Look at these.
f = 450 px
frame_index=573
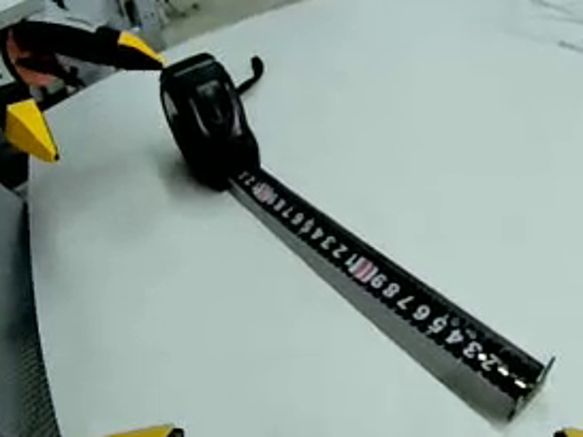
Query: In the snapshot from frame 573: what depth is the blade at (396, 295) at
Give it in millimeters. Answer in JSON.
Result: {"answer_mm": 209}
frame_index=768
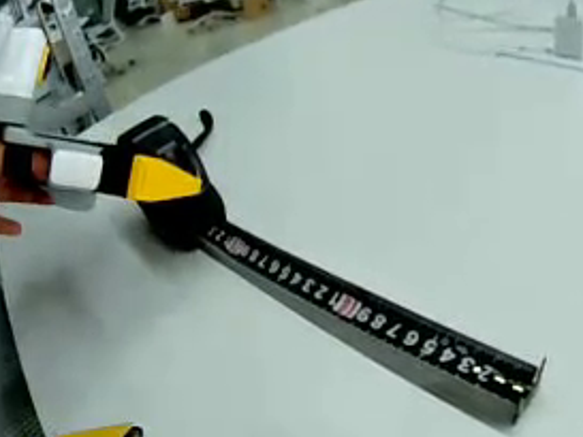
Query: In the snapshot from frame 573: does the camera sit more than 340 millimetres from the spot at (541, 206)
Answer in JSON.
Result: {"answer": false}
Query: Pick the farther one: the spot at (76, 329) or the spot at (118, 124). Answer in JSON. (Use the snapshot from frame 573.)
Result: {"answer": "spot at (118, 124)"}
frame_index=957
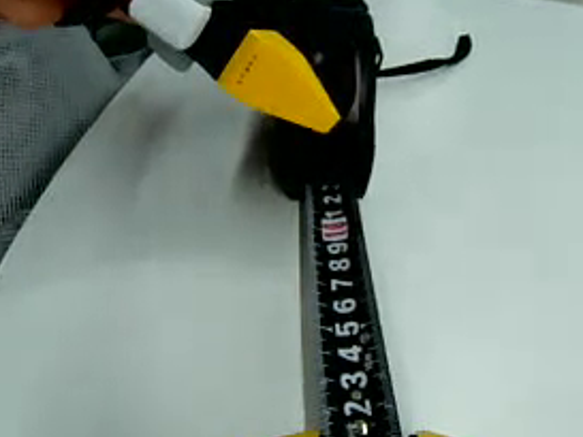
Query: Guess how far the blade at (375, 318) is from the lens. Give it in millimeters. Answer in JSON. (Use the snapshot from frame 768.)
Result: {"answer_mm": 220}
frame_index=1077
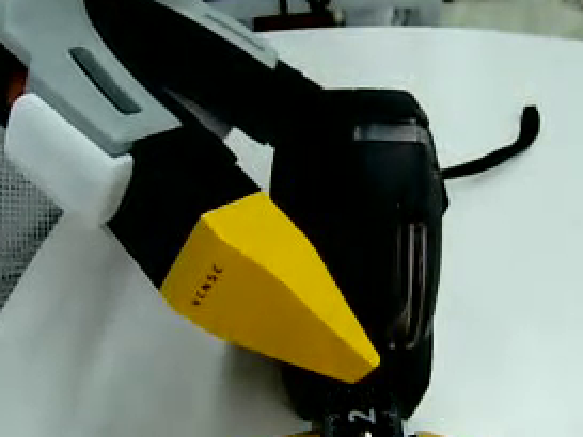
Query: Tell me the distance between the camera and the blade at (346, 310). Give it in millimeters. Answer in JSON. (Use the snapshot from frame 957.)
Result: {"answer_mm": 162}
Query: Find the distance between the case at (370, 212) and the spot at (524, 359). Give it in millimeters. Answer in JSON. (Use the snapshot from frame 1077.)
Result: {"answer_mm": 91}
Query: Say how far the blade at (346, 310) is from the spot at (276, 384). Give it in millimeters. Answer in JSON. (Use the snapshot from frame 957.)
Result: {"answer_mm": 38}
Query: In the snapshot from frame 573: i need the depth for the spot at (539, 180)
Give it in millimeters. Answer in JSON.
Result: {"answer_mm": 261}
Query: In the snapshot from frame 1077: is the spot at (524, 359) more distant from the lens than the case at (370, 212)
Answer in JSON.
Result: {"answer": true}
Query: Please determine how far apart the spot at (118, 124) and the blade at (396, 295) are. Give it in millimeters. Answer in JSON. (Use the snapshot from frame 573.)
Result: {"answer_mm": 367}
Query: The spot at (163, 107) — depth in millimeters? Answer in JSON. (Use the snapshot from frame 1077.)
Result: {"answer_mm": 107}
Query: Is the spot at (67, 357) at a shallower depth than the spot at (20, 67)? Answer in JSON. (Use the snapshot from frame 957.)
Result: {"answer": true}
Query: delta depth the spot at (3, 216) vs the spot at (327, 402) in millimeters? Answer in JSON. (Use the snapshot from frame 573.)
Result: {"answer_mm": 163}
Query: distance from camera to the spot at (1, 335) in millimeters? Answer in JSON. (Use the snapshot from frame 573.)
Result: {"answer_mm": 252}
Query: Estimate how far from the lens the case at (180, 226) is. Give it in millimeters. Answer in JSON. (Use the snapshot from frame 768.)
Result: {"answer_mm": 317}
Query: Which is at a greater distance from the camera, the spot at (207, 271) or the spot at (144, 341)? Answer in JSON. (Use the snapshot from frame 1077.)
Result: {"answer": "spot at (144, 341)"}
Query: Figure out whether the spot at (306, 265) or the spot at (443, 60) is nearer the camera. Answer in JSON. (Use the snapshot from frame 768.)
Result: {"answer": "spot at (306, 265)"}
